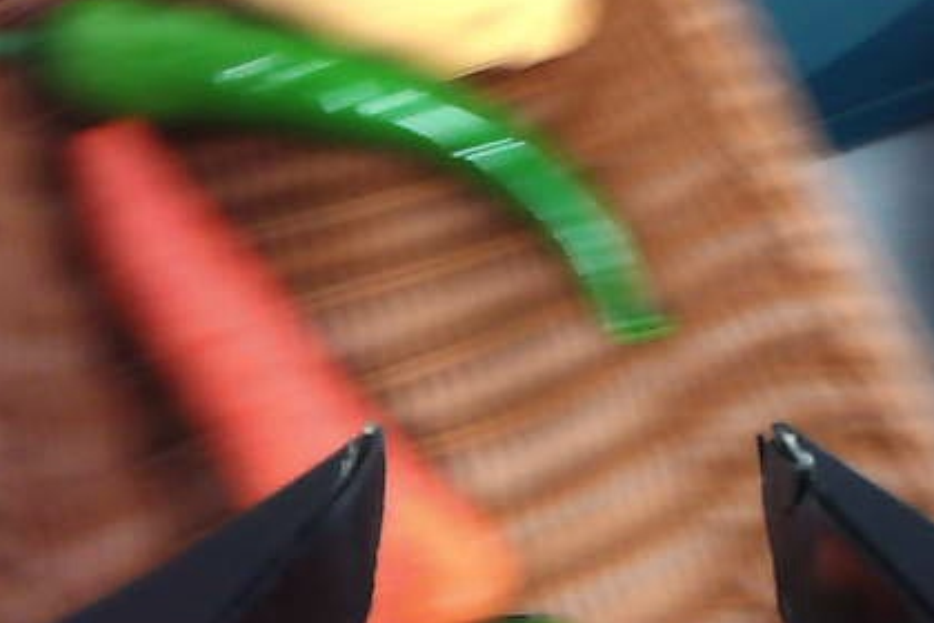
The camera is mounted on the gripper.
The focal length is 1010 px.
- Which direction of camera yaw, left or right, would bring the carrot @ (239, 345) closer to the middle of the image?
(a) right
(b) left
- b
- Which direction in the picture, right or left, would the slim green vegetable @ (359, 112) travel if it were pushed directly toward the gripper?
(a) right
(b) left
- a
